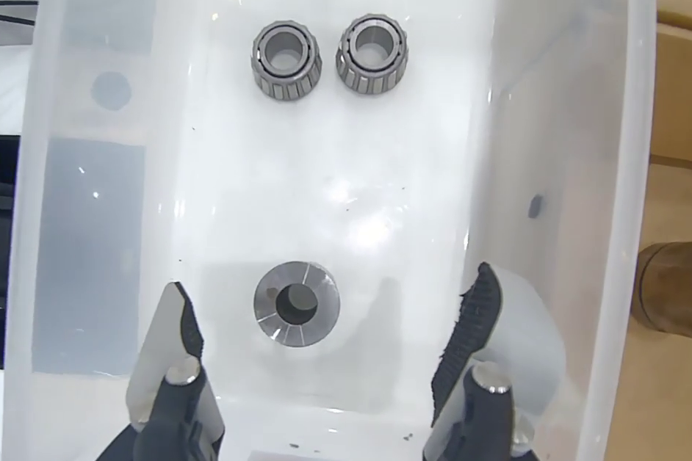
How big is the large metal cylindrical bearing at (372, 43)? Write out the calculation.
Actual span ~ 3.9 cm
Edge pixels: (372, 14), (372, 94)
Apparent span = 94 - 14 = 80 px
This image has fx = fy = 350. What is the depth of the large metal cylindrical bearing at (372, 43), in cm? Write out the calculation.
Distance from the camera = focal length * actual span / apparent span = 350 * 3.9 / 80 = 17.1 cm
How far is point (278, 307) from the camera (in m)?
0.154
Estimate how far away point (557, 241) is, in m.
0.130
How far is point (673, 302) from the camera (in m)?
0.162
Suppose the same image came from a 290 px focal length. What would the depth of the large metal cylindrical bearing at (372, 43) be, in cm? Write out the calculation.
Distance from the camera = focal length * actual span / apparent span = 290 * 3.9 / 80 = 14.1 cm
